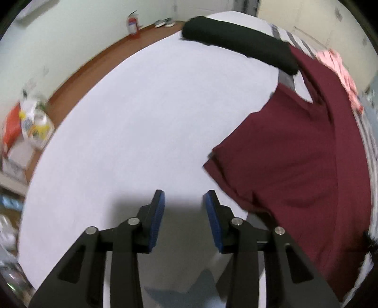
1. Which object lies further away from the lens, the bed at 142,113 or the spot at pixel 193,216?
the bed at 142,113
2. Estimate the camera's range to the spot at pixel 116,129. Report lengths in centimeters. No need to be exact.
16 cm
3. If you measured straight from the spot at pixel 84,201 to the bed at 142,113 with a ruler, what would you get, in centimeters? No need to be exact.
12 cm
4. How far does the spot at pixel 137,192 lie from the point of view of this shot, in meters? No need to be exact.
0.13 m
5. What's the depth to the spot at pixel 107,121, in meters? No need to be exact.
0.16 m
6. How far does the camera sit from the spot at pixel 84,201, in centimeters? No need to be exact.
12 cm
